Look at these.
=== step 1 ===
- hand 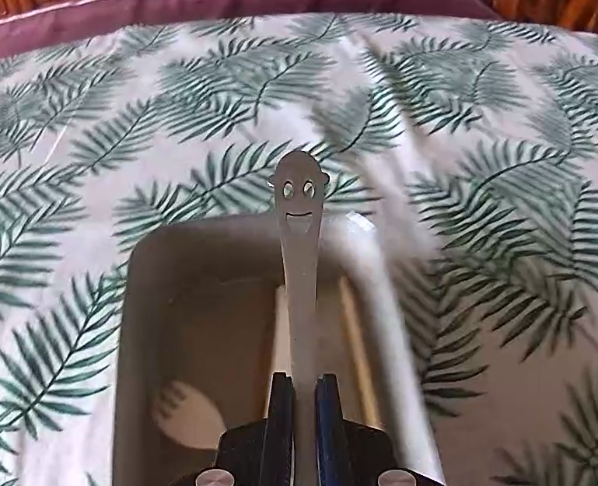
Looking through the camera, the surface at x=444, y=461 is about 20.7 cm away.
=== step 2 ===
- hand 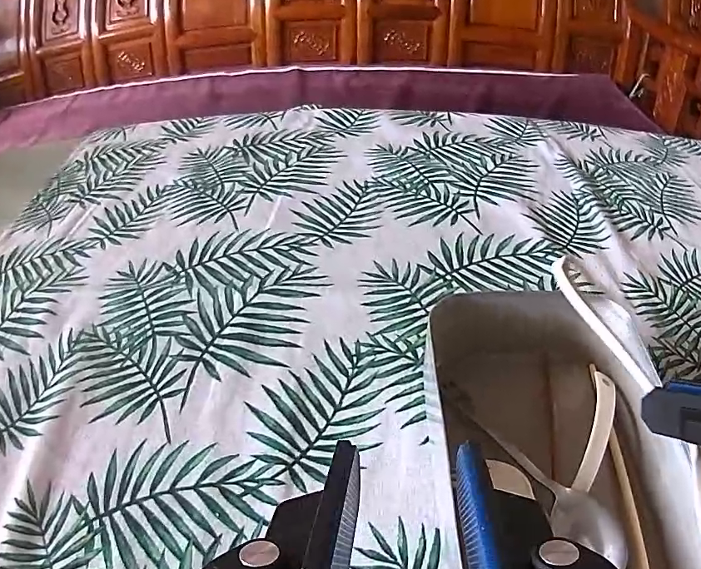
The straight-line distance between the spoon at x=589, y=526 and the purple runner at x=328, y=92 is 95.5 cm.
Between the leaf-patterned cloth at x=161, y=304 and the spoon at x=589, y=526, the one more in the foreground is the spoon.
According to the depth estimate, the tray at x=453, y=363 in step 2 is 30.2 cm from the camera.
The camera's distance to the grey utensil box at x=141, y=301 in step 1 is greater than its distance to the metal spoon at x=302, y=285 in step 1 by 9.4 cm.
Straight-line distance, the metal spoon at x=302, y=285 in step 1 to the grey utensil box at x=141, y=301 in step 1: 12.3 cm.
